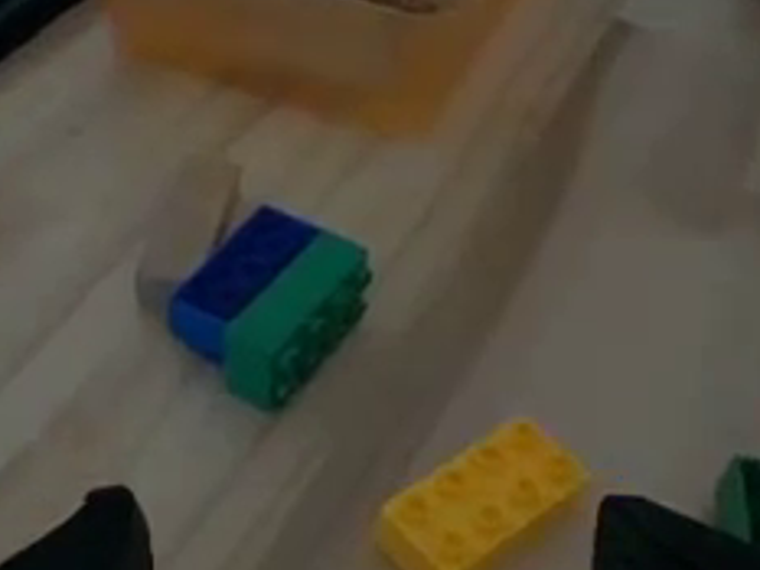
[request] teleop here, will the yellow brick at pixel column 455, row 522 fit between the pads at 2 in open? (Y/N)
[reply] Y
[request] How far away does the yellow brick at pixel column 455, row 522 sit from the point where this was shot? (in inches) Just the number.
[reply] 12.8
